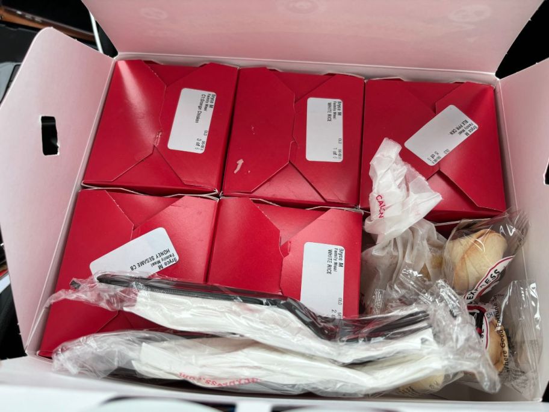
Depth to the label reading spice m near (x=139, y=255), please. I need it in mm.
436
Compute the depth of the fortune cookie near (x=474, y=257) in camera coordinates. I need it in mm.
419
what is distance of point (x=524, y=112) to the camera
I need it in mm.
456
